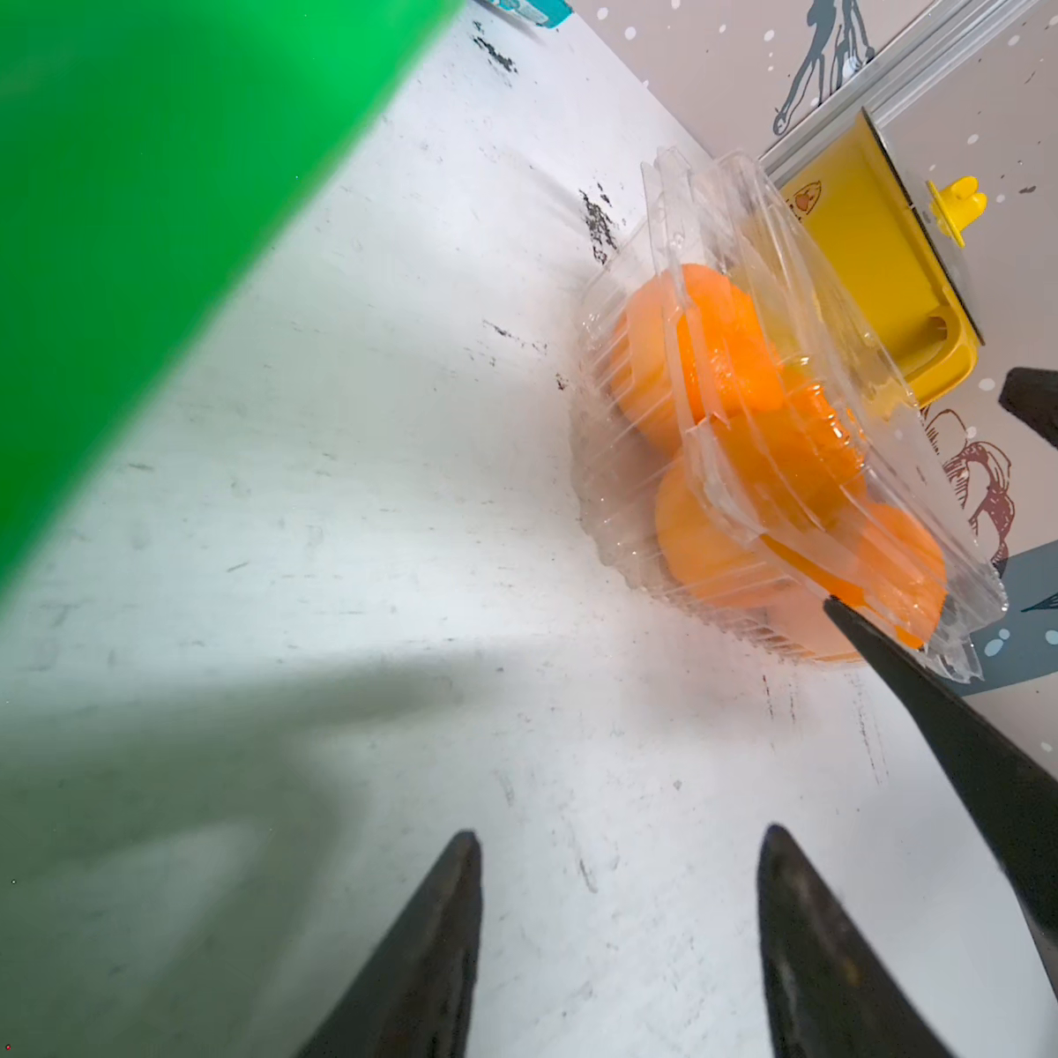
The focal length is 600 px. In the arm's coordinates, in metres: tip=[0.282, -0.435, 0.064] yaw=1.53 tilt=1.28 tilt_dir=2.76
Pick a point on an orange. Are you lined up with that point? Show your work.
Orange: pixel (741, 358)
Where the gripper would land if it went straight down: (433, 888)
Gap right in the picture ≈ 0.036 m
Gap up in the picture ≈ 0.134 m
Picture right, in the arm's axes = (cos(yaw), sin(yaw)) = (cos(1.53), sin(1.53)) = (0.041, 0.999)
Picture up, in the arm's axes = (-sin(yaw), cos(yaw)) = (-0.999, 0.041)
Move = gap right · picture right + gap up · picture up = 0.036 · (0.041, 0.999) + 0.134 · (-0.999, 0.041) = (-0.132, 0.041) m
Target = tip + move = (0.282, -0.435) + (-0.132, 0.041) = (0.150, -0.394) m
Distance to move = √((-0.132)² + 0.041²) = 0.138 m
Lined up (within 0.02 m)? 0.138 ≥ 0.02, so no
